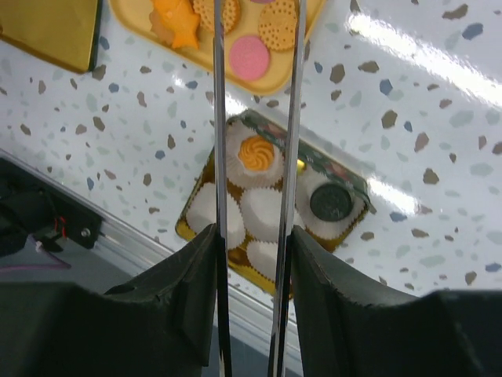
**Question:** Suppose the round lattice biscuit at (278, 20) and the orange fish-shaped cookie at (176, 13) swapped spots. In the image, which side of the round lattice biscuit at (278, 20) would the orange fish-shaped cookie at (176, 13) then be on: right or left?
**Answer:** right

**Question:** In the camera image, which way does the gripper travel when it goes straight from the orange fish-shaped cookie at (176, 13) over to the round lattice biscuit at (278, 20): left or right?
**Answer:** right

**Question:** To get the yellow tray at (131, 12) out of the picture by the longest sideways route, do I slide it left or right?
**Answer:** right

